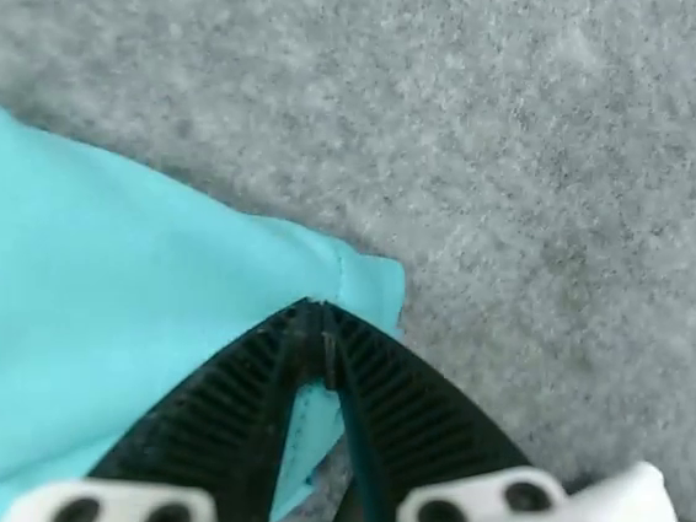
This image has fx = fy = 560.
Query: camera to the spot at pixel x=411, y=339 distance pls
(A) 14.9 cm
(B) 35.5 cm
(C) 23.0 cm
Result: (A)
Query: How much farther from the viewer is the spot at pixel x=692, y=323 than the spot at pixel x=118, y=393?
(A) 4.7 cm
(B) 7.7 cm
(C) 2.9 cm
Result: (A)
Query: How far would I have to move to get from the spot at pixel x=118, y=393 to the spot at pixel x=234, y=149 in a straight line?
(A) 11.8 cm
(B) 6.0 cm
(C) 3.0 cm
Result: (B)
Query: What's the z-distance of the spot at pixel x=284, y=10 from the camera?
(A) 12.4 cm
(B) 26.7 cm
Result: (A)
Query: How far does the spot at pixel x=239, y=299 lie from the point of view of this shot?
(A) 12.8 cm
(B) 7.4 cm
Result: (A)
